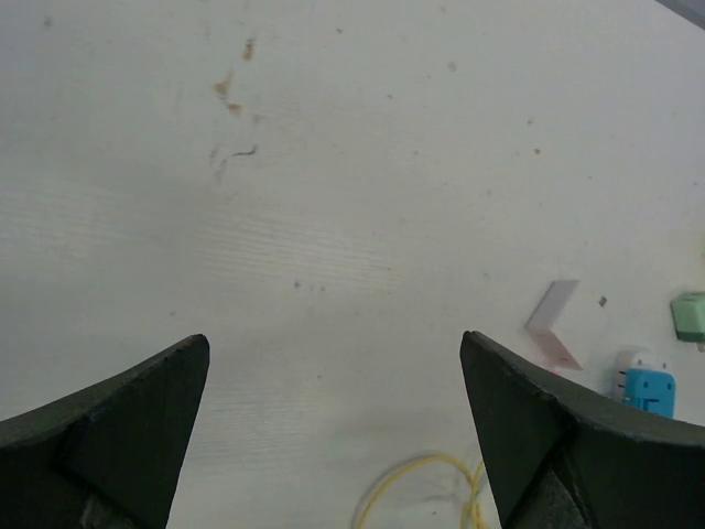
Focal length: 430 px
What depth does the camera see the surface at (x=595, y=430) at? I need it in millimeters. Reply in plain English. From where the picture was taken, the surface at (x=595, y=430) is about 70 mm away.
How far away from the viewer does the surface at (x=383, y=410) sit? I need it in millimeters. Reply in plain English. The estimated depth of the surface at (x=383, y=410) from the camera is 307 mm.
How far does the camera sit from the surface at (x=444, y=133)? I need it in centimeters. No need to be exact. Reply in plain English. The range from the camera to the surface at (x=444, y=133) is 34 cm.
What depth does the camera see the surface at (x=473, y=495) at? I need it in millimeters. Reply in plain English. The z-distance from the camera to the surface at (x=473, y=495) is 338 mm.
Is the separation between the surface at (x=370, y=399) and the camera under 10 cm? nope
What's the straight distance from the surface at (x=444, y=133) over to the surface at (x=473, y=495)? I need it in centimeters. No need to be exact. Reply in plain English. The distance of the surface at (x=444, y=133) from the surface at (x=473, y=495) is about 29 cm.
